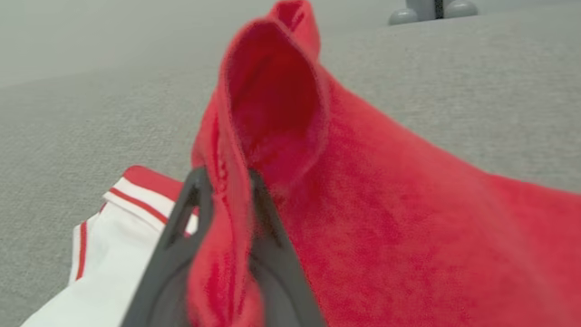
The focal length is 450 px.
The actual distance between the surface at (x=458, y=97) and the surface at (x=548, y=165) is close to 7 centimeters.
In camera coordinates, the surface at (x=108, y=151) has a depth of 30 centimeters.
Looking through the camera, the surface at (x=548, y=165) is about 20 centimeters away.
